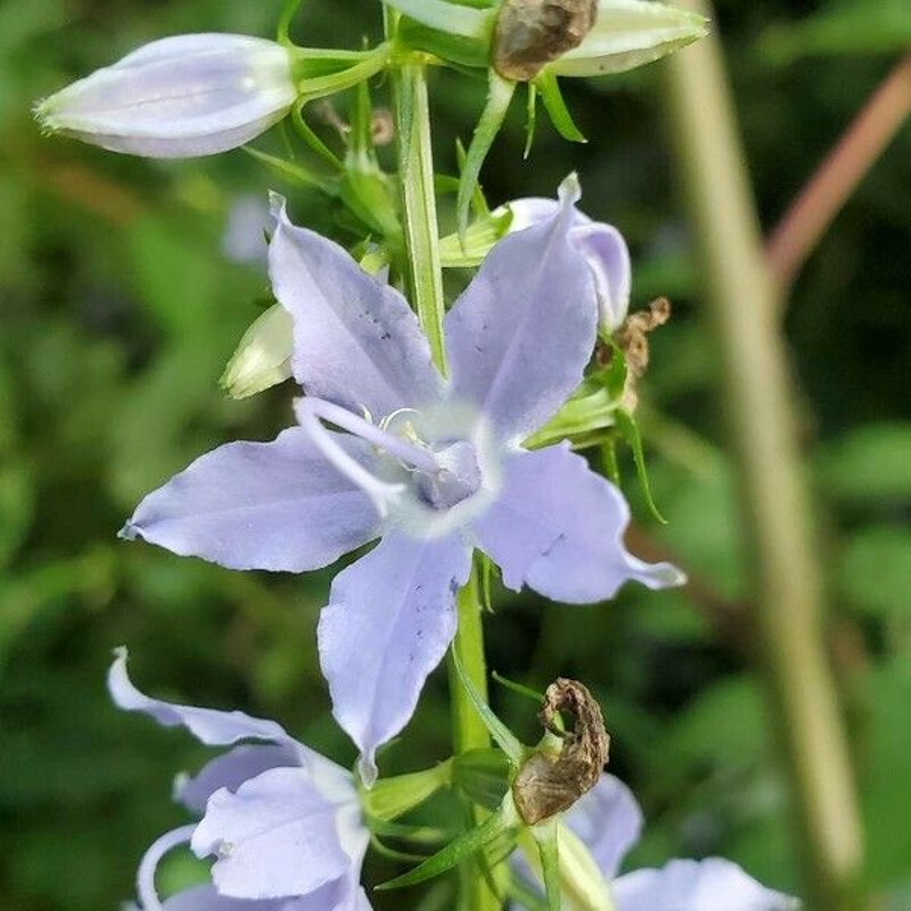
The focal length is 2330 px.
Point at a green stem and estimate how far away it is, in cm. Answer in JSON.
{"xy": [435, 333], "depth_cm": 13.6}
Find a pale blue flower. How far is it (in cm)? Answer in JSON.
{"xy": [415, 462], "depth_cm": 13.3}
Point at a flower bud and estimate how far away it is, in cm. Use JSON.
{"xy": [178, 97], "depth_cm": 13.2}
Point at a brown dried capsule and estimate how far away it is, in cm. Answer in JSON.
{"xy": [573, 759], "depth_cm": 13.1}
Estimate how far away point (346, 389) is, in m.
0.14
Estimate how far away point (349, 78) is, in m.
0.13
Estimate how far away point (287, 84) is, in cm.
13.4
